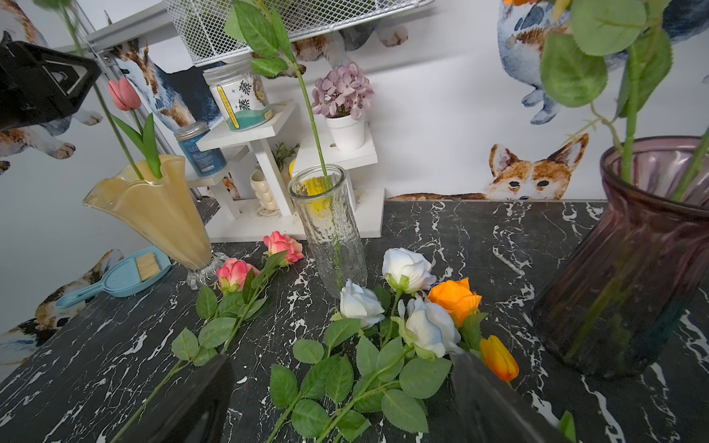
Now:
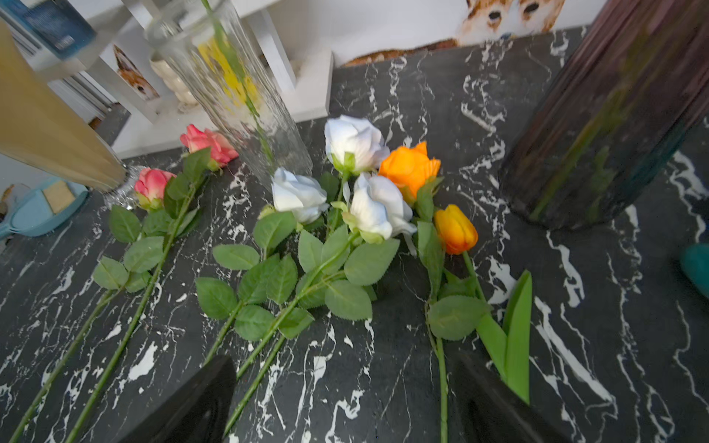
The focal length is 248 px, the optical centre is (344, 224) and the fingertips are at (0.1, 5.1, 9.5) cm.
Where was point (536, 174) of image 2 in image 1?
[566, 321]
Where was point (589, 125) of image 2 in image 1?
[609, 286]
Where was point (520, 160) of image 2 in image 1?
[551, 306]
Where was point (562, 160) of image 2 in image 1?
[588, 313]
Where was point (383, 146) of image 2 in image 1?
[431, 274]
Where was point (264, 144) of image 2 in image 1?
[338, 259]
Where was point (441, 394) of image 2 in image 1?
out of view
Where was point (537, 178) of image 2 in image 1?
[567, 324]
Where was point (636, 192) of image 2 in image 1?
[655, 351]
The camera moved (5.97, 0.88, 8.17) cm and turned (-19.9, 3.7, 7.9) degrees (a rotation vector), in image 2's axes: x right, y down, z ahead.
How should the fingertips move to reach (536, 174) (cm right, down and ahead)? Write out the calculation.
Same point in image 1: (566, 321)
Lens distortion: small, but non-square pixels can throw off triangulation
Depth by eye ≈ 20.8 cm
Right of the camera ≈ 16.2 cm
Down from the camera ≈ -3.9 cm
From the fingertips = (right, down, depth) - fingertips = (16.2, -3.9, 20.8) - (0.1, 5.1, 9.5) = (16.1, -9.0, 11.3) cm
Between the fingers? no
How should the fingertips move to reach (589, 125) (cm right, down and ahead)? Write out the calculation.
Same point in image 1: (609, 286)
Lens distortion: small, but non-square pixels can throw off triangulation
Depth by eye ≈ 16.1 cm
Right of the camera ≈ 16.0 cm
Down from the camera ≈ -6.0 cm
From the fingertips = (right, down, depth) - fingertips = (16.0, -6.0, 16.1) - (0.1, 5.1, 9.5) = (15.9, -11.1, 6.6) cm
Between the fingers? no
